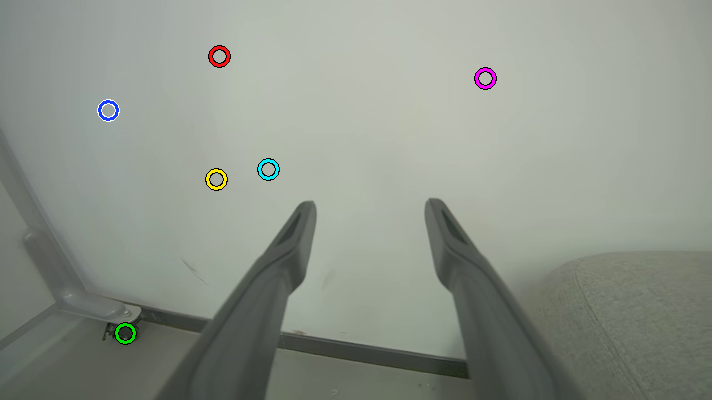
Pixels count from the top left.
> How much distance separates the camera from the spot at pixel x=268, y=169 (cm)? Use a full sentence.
Relative to the camera, the spot at pixel x=268, y=169 sits at a depth of 36.7 cm.
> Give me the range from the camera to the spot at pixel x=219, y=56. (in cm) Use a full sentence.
From the lens, the spot at pixel x=219, y=56 is about 31.5 cm away.
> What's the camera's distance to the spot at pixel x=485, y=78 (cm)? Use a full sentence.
The spot at pixel x=485, y=78 appears at a camera distance of 26.3 cm.
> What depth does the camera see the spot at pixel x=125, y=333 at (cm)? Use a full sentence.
In camera coordinates, the spot at pixel x=125, y=333 has a depth of 54.9 cm.
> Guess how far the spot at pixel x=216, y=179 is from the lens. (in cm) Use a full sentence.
The distance from the camera to the spot at pixel x=216, y=179 is 39.4 cm.
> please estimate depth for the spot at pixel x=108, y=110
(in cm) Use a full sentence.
The distance from the camera to the spot at pixel x=108, y=110 comes out to 38.4 cm.
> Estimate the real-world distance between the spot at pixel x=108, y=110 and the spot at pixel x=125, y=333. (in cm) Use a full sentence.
The distance from the spot at pixel x=108, y=110 to the spot at pixel x=125, y=333 is 45.6 cm.
